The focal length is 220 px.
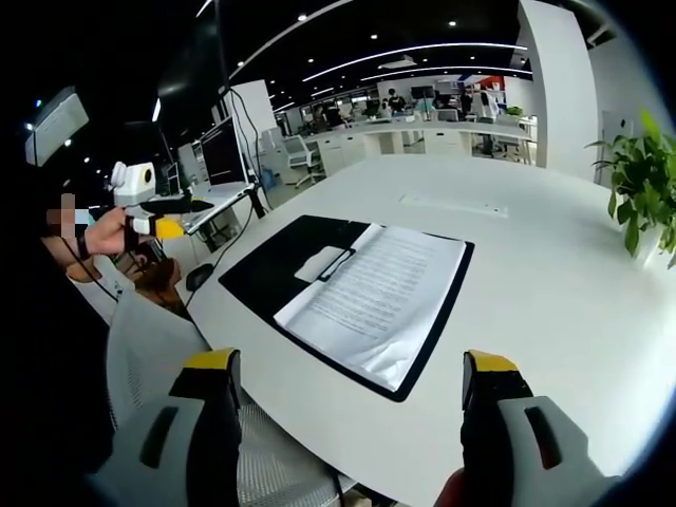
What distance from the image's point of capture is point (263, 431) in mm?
187

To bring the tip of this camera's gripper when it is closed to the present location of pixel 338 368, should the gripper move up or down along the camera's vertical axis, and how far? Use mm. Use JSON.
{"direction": "down", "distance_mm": 72}

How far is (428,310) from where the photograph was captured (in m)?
0.280

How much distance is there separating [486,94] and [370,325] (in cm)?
474.5

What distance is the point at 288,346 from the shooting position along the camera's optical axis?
291mm

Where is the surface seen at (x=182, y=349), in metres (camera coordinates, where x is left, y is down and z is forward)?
(0.297, 0.164, 0.295)

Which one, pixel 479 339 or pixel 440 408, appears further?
pixel 479 339

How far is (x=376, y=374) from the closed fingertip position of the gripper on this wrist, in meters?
0.118

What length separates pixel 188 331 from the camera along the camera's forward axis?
0.339m

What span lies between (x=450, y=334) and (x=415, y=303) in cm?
6.7

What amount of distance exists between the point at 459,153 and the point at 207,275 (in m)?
2.439

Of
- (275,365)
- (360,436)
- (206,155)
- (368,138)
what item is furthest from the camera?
(368,138)

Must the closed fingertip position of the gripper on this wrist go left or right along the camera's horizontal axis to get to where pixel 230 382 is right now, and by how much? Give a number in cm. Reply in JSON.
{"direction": "left", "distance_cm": 5.2}

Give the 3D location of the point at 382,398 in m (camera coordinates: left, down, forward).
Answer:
(-0.039, 0.154, 0.207)

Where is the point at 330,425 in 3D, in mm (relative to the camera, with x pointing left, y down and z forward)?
(19, 181, 191)

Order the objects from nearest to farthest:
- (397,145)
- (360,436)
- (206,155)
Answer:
(360,436) < (206,155) < (397,145)

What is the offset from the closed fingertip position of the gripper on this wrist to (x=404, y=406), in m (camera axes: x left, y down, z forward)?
(-0.056, 0.096, 0.069)

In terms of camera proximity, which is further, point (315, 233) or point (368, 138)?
point (368, 138)

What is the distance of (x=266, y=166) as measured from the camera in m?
3.786

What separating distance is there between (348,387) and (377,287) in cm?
15.8

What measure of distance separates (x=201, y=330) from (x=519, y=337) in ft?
1.714

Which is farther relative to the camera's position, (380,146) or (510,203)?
(380,146)

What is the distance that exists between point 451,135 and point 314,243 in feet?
7.202

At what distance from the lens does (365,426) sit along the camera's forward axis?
184mm

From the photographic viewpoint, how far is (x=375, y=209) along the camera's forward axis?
582mm

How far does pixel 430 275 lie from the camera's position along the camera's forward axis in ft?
1.101

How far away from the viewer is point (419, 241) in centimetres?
40.8
